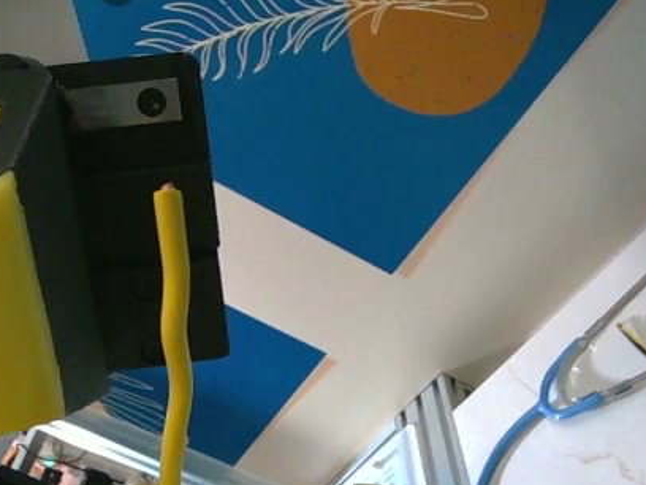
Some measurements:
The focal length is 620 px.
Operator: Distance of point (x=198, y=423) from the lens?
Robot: 29.9 in
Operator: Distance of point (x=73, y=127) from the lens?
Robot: 4.9 in
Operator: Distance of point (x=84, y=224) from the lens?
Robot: 4.9 in
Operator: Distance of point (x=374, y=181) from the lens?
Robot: 23.5 in
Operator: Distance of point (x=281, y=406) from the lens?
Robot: 29.3 in
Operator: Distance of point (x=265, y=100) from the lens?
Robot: 22.0 in
